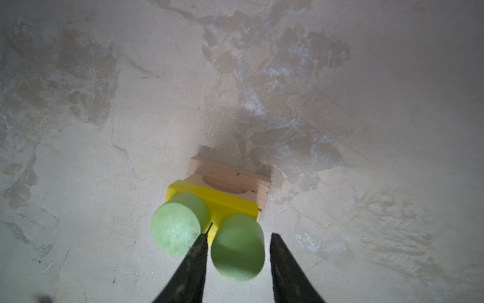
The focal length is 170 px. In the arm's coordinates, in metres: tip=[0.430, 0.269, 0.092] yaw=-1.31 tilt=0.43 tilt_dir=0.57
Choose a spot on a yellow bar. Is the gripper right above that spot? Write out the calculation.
Yellow bar: pixel (222, 201)
Where the gripper would land: (237, 246)
Offset right in the image: about -0.012 m
Offset up in the image: about 0.018 m
Image right, in the arm's axes = (cos(yaw), sin(yaw)) = (cos(-1.31), sin(-1.31)) = (0.258, -0.966)
Image up, in the arm's axes = (-sin(yaw), cos(yaw)) = (0.966, 0.258)
Move = offset right * image right + offset up * image up = -0.012 * (0.258, -0.966) + 0.018 * (0.966, 0.258) = (0.014, 0.016) m
Goal = tip + move = (0.430, 0.269) + (0.014, 0.016) = (0.444, 0.285) m
Distance to move = sqrt(0.014^2 + 0.016^2) = 0.021 m
Lined up (within 0.02 m)? 0.021 >= 0.02, so no
